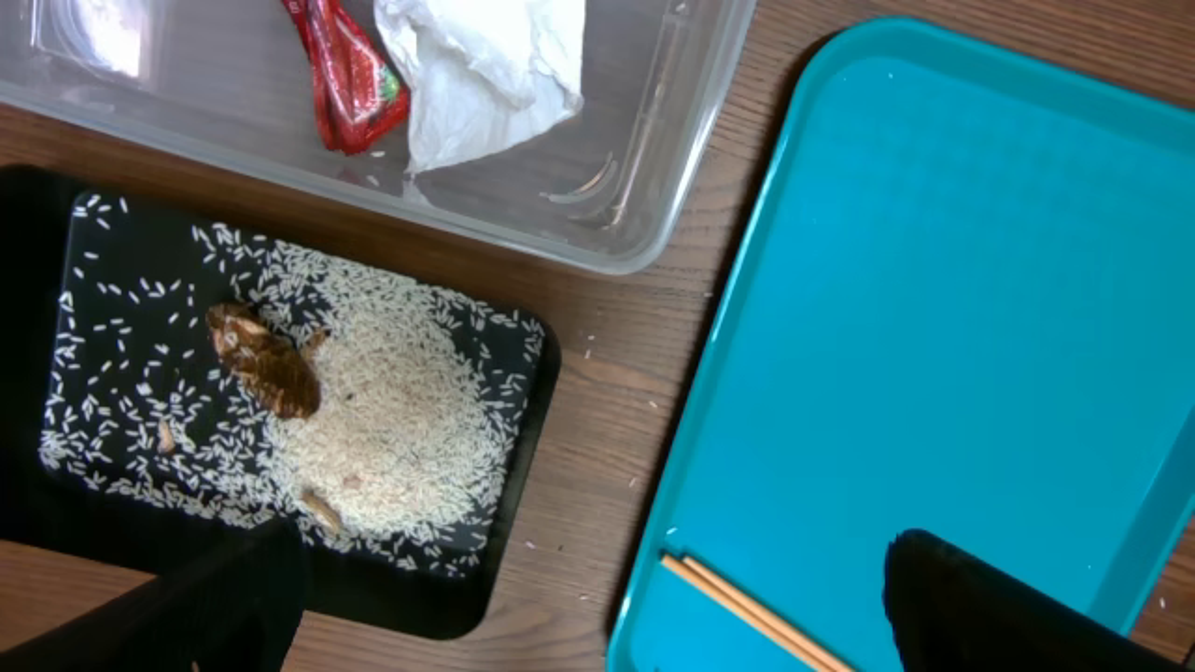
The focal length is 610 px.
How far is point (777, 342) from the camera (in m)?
0.332
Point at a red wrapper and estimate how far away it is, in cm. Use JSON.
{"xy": [346, 84], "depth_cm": 27.3}
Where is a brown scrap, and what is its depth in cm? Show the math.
Position in the image: (264, 361)
Edges: (212, 308), (315, 411)
Apparent size = √((315 − 212)² + (411 − 308)²) = 146 px
Real size ≈ 7.3 cm
Distance from the camera = focal length × real size ÷ apparent size = 610 × 7.3 ÷ 146 = 30.5 cm
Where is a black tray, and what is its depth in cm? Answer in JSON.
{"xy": [38, 245], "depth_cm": 30.4}
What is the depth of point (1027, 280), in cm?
32.9
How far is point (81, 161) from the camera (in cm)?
30.3
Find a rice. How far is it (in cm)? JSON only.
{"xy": [394, 411], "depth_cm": 33.0}
